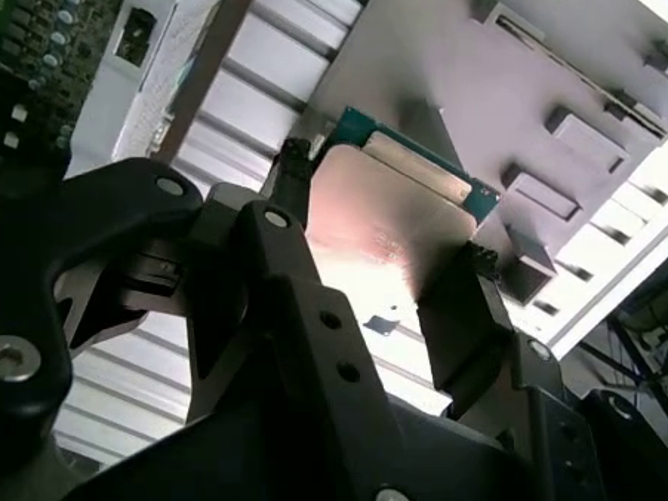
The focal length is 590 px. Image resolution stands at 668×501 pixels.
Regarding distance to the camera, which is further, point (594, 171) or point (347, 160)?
point (594, 171)

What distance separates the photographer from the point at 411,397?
53.0cm

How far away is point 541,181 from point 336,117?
14.7 centimetres

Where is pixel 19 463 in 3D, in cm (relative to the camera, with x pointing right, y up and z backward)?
(-3.4, -2.3, -6.2)

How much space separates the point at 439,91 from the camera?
38.3 centimetres

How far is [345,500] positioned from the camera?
0.061 metres

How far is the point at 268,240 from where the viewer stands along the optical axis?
3.99 inches

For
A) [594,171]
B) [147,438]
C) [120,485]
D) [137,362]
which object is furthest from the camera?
[147,438]

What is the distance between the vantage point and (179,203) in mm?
104

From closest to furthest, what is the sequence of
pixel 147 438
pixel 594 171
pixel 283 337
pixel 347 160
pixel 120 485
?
pixel 120 485 → pixel 283 337 → pixel 347 160 → pixel 594 171 → pixel 147 438

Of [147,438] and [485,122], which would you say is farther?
[147,438]

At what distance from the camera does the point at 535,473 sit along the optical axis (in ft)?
0.265

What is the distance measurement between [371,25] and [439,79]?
0.180 ft

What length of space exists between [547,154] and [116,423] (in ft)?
1.473

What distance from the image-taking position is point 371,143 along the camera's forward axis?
134 millimetres

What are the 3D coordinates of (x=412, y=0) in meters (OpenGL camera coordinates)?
(0.047, 0.150, -0.356)

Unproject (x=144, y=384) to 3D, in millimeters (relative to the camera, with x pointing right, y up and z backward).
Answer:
(-172, -122, -528)

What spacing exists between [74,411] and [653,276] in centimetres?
137.0

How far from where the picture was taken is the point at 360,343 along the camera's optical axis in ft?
0.277

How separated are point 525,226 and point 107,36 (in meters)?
0.308

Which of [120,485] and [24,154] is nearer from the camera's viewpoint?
[120,485]

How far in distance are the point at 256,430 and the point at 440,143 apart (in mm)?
277

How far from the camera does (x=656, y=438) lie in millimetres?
105
